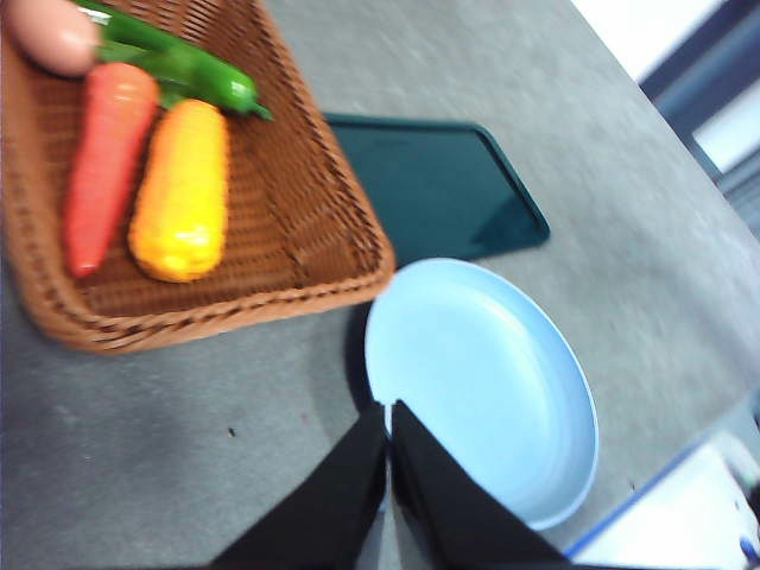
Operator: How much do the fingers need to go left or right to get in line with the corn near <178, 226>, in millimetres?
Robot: Roughly 112mm left for the corn near <178, 226>.
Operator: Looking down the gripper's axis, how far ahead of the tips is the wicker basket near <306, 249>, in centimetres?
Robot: Something like 24.9cm.
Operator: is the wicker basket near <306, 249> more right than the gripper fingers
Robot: No.
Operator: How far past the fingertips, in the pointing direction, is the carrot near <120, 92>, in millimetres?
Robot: 233mm along the approach axis.
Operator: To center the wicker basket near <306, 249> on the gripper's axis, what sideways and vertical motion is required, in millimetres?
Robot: It's 57mm left and 35mm down.
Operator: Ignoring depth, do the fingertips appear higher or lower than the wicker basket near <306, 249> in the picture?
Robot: In the picture, the fingertips appear lower than the wicker basket near <306, 249>.
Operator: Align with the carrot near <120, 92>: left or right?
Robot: Looks like left.
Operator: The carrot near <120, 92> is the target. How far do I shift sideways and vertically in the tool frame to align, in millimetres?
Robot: Move the gripper 159mm left and 66mm up.
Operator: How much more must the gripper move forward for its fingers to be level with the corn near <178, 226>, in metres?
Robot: About 0.174m.
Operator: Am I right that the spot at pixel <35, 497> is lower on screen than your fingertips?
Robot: Yes.
